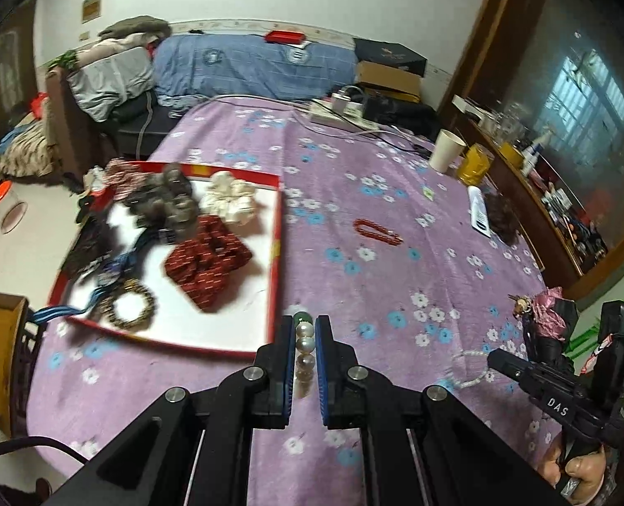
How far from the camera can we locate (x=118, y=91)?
3.084 ft

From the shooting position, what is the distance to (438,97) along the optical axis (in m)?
1.449

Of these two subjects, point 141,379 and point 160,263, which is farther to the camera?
point 160,263

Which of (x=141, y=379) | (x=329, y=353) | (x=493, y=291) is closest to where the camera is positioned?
(x=329, y=353)

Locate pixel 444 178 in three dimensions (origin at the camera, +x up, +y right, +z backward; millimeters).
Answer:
(196, 346, -580)

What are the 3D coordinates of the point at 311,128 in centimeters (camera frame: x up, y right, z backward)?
(29.9, 0.1, -56.2)

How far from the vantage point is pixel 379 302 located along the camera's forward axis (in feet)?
1.022

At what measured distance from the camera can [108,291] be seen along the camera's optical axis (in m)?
0.210

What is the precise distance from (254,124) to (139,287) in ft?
1.469

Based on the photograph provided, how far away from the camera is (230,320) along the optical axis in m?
0.248

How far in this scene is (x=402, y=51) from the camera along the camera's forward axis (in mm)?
1099

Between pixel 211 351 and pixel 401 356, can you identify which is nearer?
pixel 211 351

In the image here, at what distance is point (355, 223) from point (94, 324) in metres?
0.371

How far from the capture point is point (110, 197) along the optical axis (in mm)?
284

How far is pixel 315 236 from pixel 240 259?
0.122 m

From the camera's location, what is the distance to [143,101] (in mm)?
1158

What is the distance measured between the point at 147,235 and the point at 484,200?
699 mm

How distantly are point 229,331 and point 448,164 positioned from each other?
63.7cm

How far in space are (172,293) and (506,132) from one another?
120.5 cm

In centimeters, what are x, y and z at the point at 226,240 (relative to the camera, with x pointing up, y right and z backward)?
(1.4, -9.1, -25.9)

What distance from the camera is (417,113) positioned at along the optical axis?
1.164 metres

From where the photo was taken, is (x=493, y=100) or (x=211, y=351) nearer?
(x=211, y=351)

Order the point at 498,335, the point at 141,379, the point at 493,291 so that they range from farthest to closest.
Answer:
the point at 493,291 > the point at 498,335 > the point at 141,379
